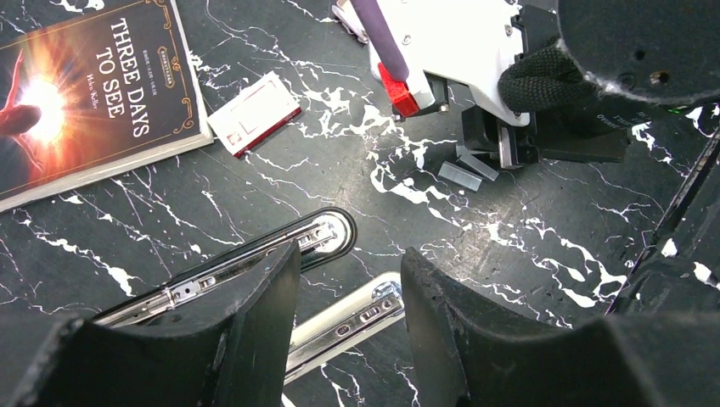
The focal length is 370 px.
Query: How far does the hand have to reach forward to get level with the book at (104, 114)?
Result: Only counting the approach direction, the book at (104, 114) is forward of the fingertip plane by 17.2cm.
Query: Tell me whether the book at (104, 114) is left or right of the end effector.
Result: Aligning the TCP with the book at (104, 114) requires a shift to the left.
